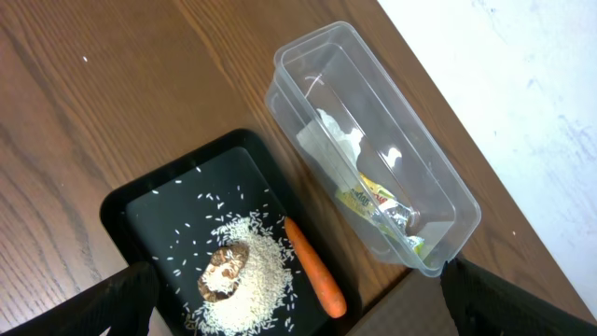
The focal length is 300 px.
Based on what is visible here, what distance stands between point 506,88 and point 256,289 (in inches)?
19.44

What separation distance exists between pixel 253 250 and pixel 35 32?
0.358m

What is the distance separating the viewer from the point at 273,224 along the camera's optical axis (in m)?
0.391

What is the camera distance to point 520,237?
0.562 metres

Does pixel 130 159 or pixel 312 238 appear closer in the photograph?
pixel 130 159

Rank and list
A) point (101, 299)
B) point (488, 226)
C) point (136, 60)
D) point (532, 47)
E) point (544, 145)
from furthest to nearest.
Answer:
1. point (488, 226)
2. point (544, 145)
3. point (532, 47)
4. point (136, 60)
5. point (101, 299)

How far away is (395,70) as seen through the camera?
0.552 m

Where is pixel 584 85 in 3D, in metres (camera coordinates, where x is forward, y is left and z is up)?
(0.416, -0.394, 0.115)

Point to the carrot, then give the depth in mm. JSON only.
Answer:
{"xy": [315, 271], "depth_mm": 373}

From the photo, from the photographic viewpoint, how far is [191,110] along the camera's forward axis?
39.0cm

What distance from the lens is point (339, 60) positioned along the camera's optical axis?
16.97 inches

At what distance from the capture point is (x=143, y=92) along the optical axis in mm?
373

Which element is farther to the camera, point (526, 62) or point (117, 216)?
point (526, 62)

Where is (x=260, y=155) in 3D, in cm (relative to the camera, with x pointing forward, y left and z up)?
(39.8, 5.3, 1.7)

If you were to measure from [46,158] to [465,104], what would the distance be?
633 millimetres

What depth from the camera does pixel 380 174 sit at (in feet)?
1.547

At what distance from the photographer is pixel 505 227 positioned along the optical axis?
55.5 centimetres

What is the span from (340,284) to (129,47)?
412 millimetres
